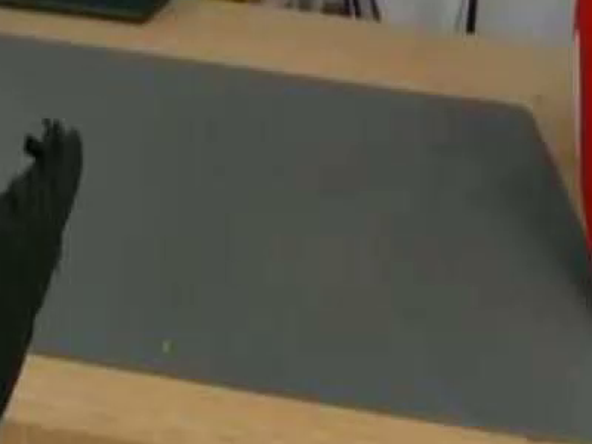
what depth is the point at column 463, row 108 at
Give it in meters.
0.64 m.
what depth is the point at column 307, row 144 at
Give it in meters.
0.55 m.
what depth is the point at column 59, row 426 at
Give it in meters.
0.31 m.
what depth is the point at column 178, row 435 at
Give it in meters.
0.31 m.
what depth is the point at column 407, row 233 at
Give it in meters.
0.45 m.
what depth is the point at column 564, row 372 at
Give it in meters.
0.36 m.
